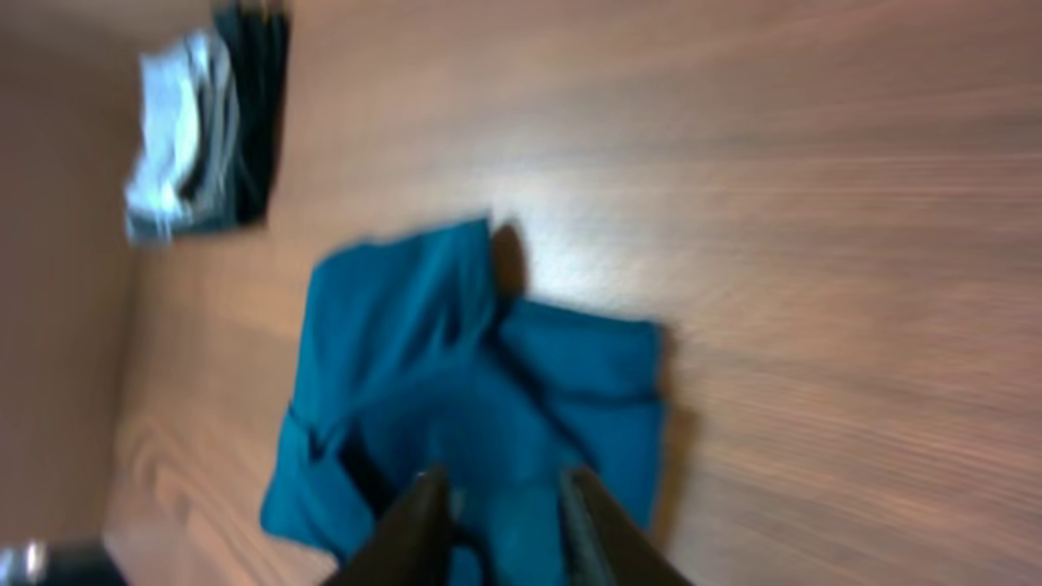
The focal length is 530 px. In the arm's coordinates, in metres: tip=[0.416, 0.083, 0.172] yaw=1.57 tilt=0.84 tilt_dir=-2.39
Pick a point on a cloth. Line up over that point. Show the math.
Cloth: at (472, 381)
Spot straight below the gripper: (761, 415)
Gap right in the picture: about -0.151 m
Gap up in the picture: about 0.014 m
Picture right, in the arm's axes = (cos(yaw), sin(yaw)) = (cos(1.57), sin(1.57)) = (0.001, 1.000)
Picture up, in the arm's axes = (-sin(yaw), cos(yaw)) = (-1.000, 0.001)
Move = gap right * picture right + gap up * picture up = -0.151 * (0.001, 1.000) + 0.014 * (-1.000, 0.001) = (-0.014, -0.151) m
Target = tip + move = (0.416, 0.083) + (-0.014, -0.151) = (0.402, -0.068) m
Distance to move = sqrt((-0.014)^2 + (-0.151)^2) = 0.152 m
Lined up already (within 0.02 m)? 0.152 >= 0.02, so no
